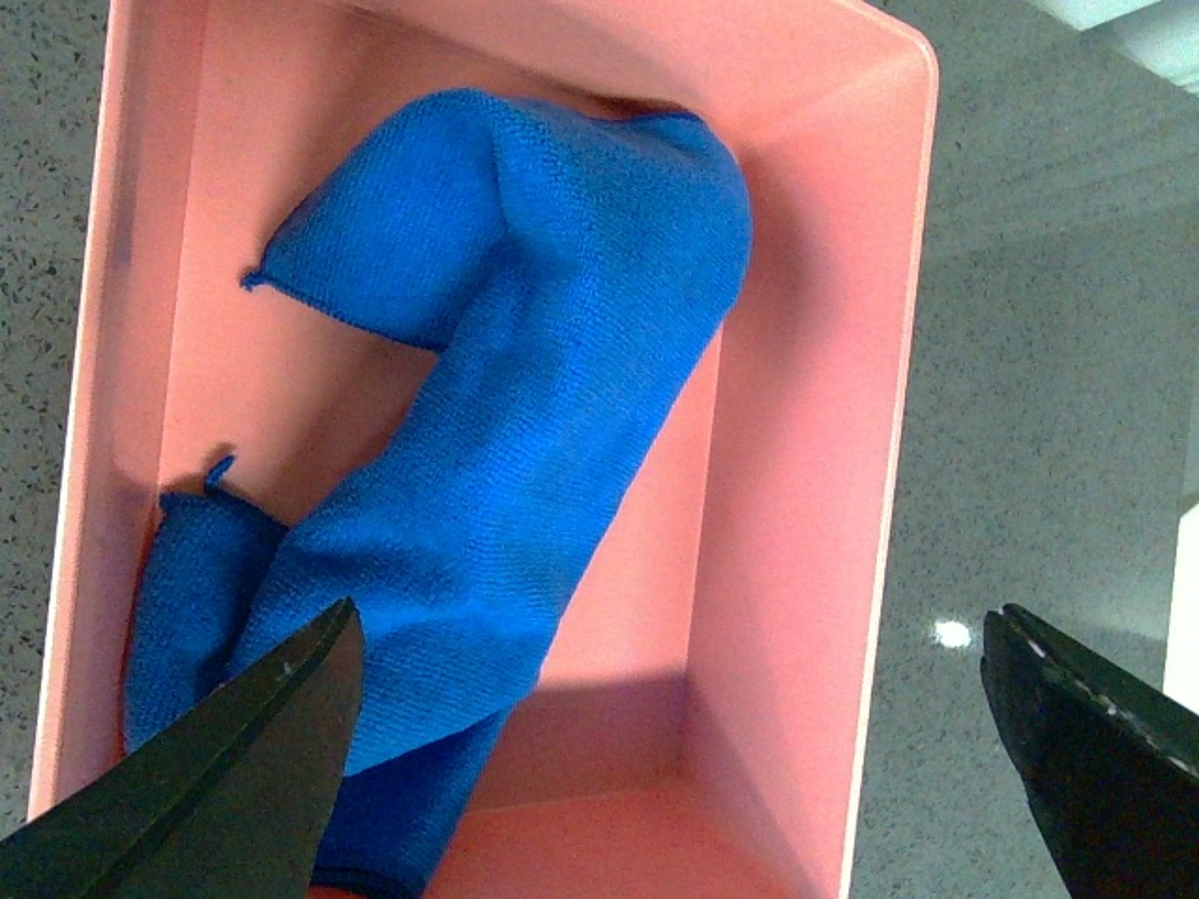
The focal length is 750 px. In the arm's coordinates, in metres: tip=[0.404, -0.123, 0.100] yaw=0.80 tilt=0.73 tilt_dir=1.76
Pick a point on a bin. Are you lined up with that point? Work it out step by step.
Bin: at (814, 431)
Going straight down, the gripper lands at: (401, 546)
Error right in the picture ≈ 0.161 m
Error up in the picture ≈ 0.045 m
Picture right, in the arm's axes = (cos(yaw), sin(yaw)) = (cos(0.80), sin(0.80)) = (0.697, 0.717)
Picture up, in the arm's axes = (-sin(yaw), cos(yaw)) = (-0.717, 0.697)
Move = error right × picture right + error up × picture up = 0.161 × (0.697, 0.717) + 0.045 × (-0.717, 0.697) = (0.080, 0.147) m
Target = tip + move = (0.404, -0.123) + (0.080, 0.147) = (0.484, 0.024) m
Length of the move = √(0.080² + 0.147²) = 0.167 m
Lined up (within 0.02 m)? 0.167 ≥ 0.02, so no
